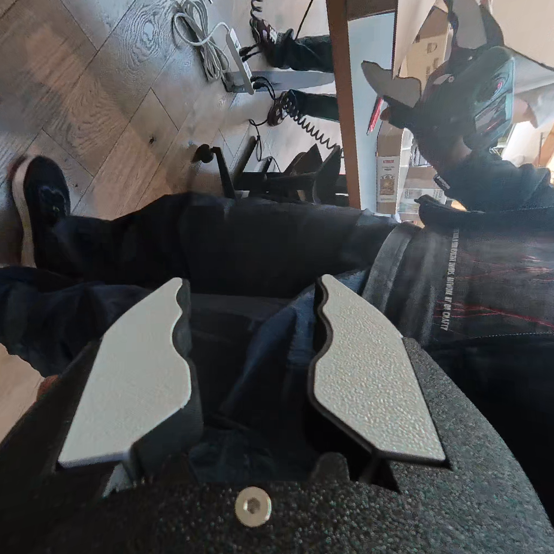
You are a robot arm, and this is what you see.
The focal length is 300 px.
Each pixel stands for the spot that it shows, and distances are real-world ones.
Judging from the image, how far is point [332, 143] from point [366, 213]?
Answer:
Approximately 258.6 centimetres.
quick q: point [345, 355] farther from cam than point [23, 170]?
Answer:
No.
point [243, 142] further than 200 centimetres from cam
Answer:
No.
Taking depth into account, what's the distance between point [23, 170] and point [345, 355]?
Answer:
Approximately 92.8 centimetres.
